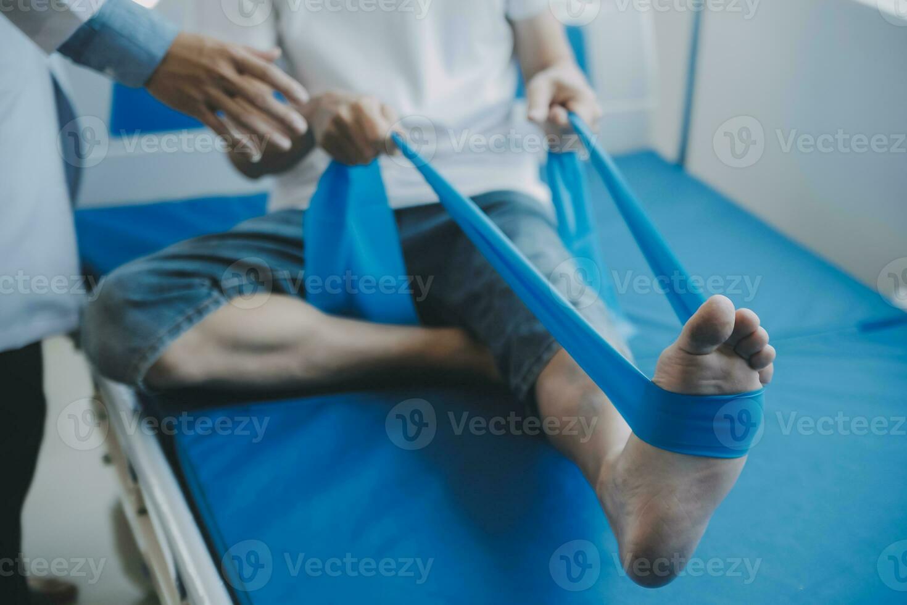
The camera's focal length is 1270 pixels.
the blue resistance band seen at (540,297) width (real) (cm) = 16
physical length of the denim shorts seen at (279,253) (cm) = 57
est. distance the denim shorts seen at (279,253) to the blue resistance band seen at (540,297) (cm) = 42
